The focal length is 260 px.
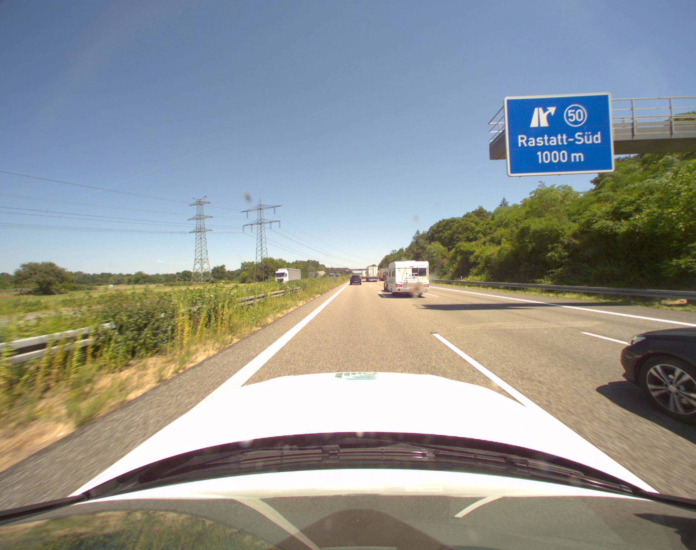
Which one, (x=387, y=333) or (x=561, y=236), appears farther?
(x=561, y=236)

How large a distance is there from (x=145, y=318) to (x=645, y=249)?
24292 mm

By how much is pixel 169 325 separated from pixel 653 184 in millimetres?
25804

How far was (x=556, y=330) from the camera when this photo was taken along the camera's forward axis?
270 inches

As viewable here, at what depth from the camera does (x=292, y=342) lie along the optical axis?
6.05m

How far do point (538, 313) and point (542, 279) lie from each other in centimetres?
1577

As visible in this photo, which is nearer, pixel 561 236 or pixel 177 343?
pixel 177 343

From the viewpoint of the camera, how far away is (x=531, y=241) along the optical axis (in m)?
25.6

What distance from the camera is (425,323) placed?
27.0ft

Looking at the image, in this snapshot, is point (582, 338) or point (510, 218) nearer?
point (582, 338)

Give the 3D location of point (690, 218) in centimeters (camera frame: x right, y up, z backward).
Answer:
(1675, 270, -1290)

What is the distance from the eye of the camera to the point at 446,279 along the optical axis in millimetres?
45290

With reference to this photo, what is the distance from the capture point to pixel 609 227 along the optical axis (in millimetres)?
16960

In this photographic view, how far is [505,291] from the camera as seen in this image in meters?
22.6

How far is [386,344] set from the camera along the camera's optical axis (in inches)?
228

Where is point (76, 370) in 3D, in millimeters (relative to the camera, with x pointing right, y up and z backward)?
(-4217, -1457, -3974)

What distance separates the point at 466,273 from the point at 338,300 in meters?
32.6

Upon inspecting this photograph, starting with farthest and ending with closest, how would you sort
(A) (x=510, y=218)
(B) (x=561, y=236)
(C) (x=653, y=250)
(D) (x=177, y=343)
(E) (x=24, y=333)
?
(A) (x=510, y=218) → (B) (x=561, y=236) → (C) (x=653, y=250) → (D) (x=177, y=343) → (E) (x=24, y=333)

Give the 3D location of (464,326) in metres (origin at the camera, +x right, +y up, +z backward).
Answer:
(3.25, -1.51, -7.55)

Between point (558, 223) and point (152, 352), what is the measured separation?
28.6 metres

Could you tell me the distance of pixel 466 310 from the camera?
10.9 metres

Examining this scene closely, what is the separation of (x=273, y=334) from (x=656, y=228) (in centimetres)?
2006

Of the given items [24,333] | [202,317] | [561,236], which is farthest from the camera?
[561,236]
